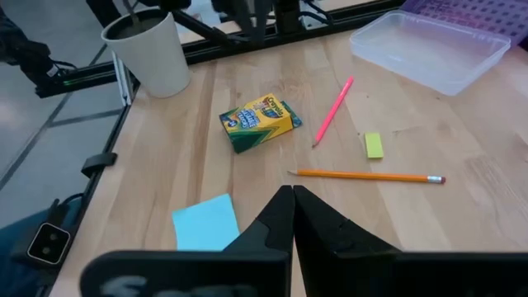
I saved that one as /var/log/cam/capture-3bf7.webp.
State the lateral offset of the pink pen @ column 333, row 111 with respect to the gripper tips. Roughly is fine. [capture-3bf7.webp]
Right 10 centimetres.
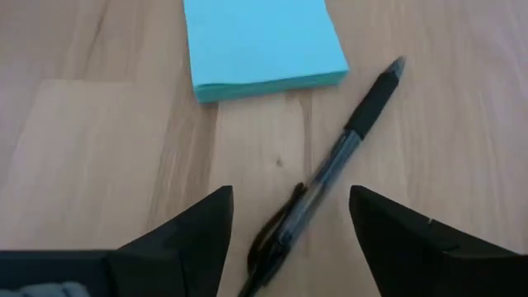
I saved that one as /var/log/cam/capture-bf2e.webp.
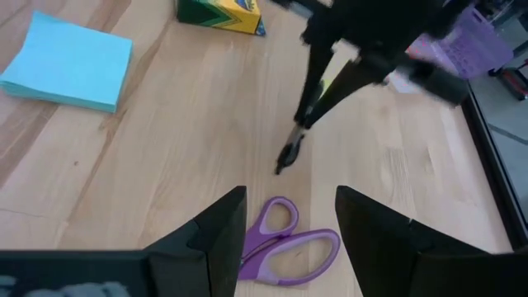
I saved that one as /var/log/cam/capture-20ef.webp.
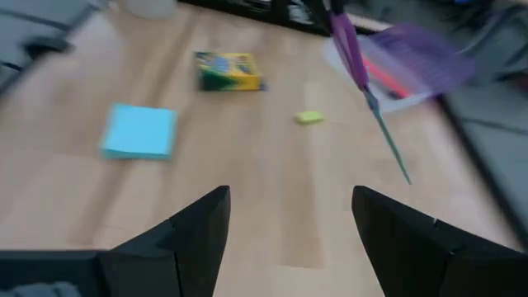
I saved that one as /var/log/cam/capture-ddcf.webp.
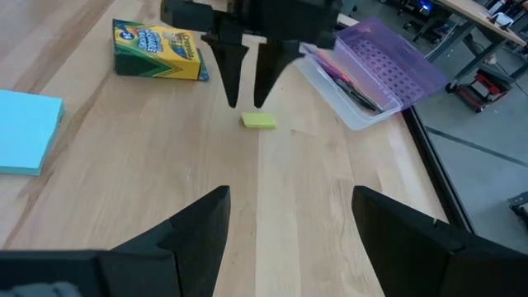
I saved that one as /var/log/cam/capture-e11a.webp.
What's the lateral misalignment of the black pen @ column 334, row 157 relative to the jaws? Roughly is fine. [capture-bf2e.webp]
Right 2 centimetres.
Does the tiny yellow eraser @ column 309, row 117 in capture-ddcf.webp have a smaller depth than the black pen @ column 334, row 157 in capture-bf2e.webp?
No.
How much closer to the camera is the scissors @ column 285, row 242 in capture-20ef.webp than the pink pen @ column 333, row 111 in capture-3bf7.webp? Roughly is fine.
19 centimetres.
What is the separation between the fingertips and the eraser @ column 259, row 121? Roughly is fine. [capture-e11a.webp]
25 centimetres.
